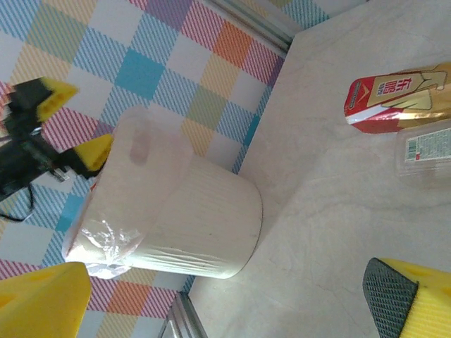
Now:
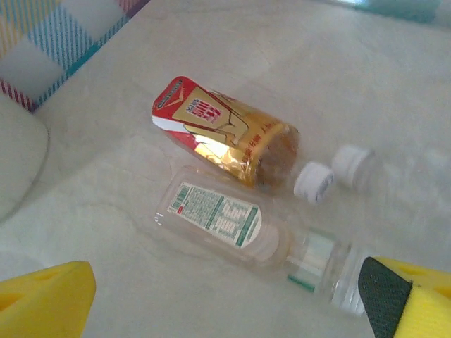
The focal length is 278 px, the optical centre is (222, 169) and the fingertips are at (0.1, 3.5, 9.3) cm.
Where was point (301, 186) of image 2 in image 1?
out of view
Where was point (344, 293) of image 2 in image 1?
out of view
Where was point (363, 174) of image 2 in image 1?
out of view
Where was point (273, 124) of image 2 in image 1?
out of view
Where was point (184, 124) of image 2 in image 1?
[382, 104]
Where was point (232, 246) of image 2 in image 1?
out of view
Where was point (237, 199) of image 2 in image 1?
out of view
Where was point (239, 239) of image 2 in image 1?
out of view
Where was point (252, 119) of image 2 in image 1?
[444, 66]
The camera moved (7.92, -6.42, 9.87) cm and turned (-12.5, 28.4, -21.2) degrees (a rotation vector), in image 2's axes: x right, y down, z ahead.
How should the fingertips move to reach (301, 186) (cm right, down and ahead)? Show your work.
Match in image 1: out of view, so can't triangulate
Depth ≈ 20.2 cm
Right of the camera = (x − centre x) × depth / focal length = (301 − 222) × 20.2 / 278 = 5.7 cm
Down from the camera = (y − centre y) × depth / focal length = (186 − 169) × 20.2 / 278 = 1.2 cm
From the fingertips = (right, down, depth) − fingertips = (5.7, 1.2, 20.2) − (0.1, 3.5, 9.3) = (5.6, -2.3, 10.9) cm
Between the fingers? no
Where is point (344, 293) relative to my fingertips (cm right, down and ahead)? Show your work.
Match in image 1: out of view, so can't triangulate
Depth ≈ 16.5 cm
Right of the camera ≈ 7.4 cm
Down from the camera ≈ 7.5 cm
From the fingertips = (right, down, depth) − fingertips = (7.4, 7.5, 16.5) − (0.1, 3.5, 9.3) = (7.3, 4.0, 7.2) cm
Between the fingers? no
